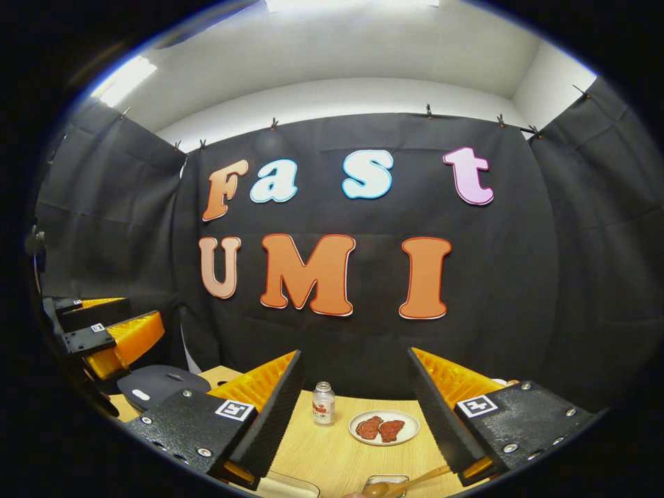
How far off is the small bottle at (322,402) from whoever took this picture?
Somewhere near 437 millimetres.
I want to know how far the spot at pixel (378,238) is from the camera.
717 millimetres, roughly.
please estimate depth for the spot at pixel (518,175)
607 millimetres.
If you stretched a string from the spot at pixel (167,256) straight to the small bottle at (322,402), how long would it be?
Best guess: 1076 millimetres.
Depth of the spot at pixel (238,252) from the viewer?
Estimated at 865 millimetres.
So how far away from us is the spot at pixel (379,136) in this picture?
About 776 millimetres from the camera.
